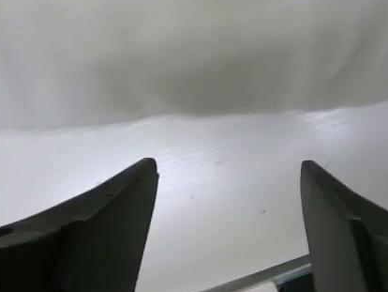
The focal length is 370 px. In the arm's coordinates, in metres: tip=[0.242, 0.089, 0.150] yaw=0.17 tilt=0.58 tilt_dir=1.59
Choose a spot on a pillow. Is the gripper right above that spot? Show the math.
Pillow: at (214, 11)
Where the gripper would land: (217, 91)
Gap right in the picture ≈ -0.001 m
Gap up in the picture ≈ 0.059 m
Picture right, in the arm's axes = (cos(yaw), sin(yaw)) = (cos(0.17), sin(0.17)) = (0.986, 0.169)
Picture up, in the arm's axes = (-sin(yaw), cos(yaw)) = (-0.169, 0.986)
Move = gap right · picture right + gap up · picture up = -0.001 · (0.986, 0.169) + 0.059 · (-0.169, 0.986) = (-0.011, 0.058) m
Target = tip + move = (0.242, 0.089) + (-0.011, 0.058) = (0.231, 0.147) m
Distance to move = √((-0.011)² + 0.058²) = 0.059 m
Lined up (within 0.02 m)? 0.059 ≥ 0.02, so no
